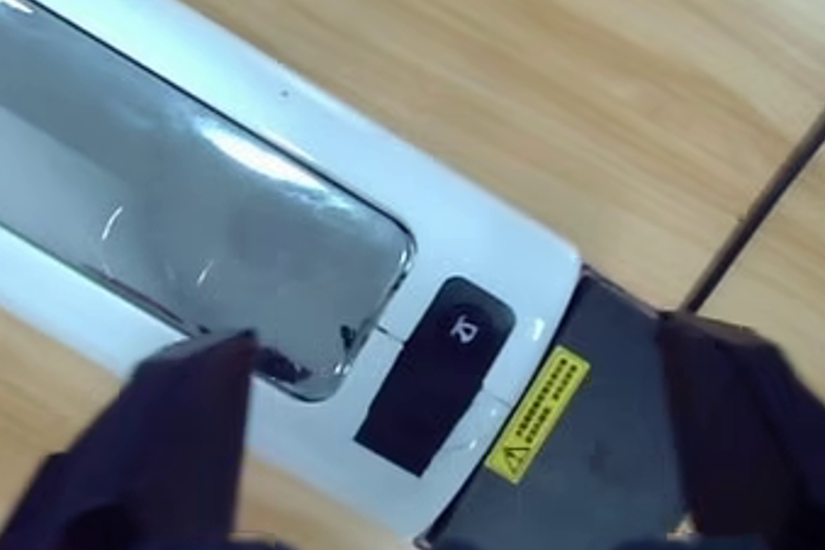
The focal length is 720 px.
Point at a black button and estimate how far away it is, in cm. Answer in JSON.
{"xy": [441, 363], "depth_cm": 17.4}
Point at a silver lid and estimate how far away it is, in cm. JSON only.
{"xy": [91, 144], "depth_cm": 17.1}
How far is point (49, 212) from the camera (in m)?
0.171
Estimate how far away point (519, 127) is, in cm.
39.6
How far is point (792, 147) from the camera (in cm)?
40.2
